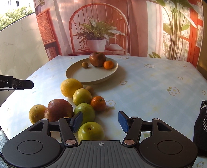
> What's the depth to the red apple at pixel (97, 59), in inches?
14.7 inches.
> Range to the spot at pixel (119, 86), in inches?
11.6 inches.
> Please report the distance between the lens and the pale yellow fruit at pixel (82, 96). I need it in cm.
22.0 centimetres.
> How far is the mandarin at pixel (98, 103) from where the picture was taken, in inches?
8.4 inches.
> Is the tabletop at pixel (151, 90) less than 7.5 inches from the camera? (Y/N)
N.
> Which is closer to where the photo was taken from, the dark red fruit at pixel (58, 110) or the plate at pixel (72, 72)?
The dark red fruit.
